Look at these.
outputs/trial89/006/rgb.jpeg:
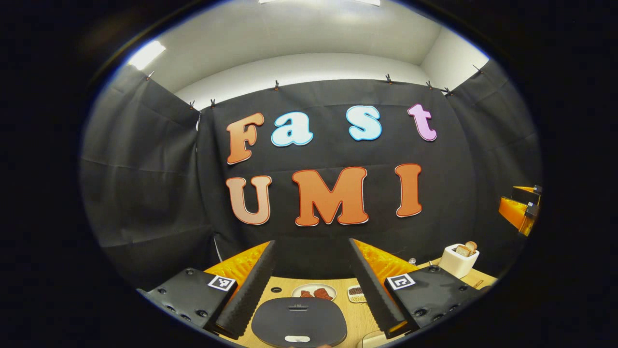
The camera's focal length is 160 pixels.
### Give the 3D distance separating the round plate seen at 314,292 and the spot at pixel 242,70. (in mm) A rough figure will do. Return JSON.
{"answer_mm": 2217}

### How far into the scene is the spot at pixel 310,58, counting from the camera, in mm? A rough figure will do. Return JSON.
{"answer_mm": 1204}

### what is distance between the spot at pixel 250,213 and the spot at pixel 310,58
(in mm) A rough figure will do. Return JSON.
{"answer_mm": 1737}

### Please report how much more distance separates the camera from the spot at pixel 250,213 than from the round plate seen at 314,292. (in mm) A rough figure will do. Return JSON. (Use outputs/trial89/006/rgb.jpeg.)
{"answer_mm": 324}

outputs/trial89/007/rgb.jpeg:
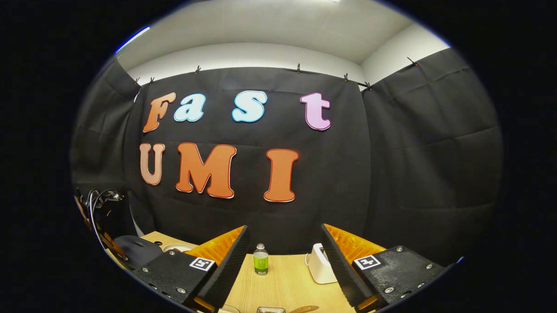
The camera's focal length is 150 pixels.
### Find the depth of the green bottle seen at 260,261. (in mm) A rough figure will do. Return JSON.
{"answer_mm": 425}

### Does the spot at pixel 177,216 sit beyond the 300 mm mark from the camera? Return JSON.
{"answer": true}

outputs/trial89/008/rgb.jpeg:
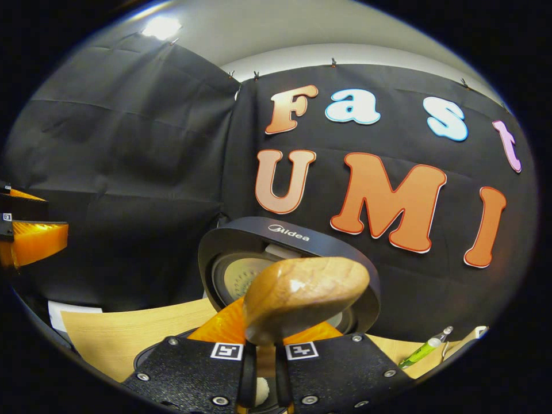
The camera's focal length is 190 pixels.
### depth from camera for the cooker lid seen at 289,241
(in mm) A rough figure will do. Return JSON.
{"answer_mm": 133}

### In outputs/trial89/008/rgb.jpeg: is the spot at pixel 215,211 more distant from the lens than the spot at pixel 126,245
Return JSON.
{"answer": true}

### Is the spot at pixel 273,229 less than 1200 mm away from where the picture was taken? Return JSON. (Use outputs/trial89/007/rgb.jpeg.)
{"answer": true}

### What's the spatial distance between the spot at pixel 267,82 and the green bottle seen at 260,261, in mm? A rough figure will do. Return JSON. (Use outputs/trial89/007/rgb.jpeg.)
{"answer_mm": 1098}

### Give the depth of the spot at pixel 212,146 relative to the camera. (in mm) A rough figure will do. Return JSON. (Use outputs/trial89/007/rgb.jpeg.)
{"answer_mm": 733}

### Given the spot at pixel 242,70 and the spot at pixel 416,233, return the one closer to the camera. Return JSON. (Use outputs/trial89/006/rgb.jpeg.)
{"answer": "spot at pixel 416,233"}

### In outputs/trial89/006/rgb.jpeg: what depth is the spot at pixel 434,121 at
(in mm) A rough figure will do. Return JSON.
{"answer_mm": 692}

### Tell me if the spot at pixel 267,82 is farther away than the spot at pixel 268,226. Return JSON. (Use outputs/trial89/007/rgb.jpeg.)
{"answer": true}

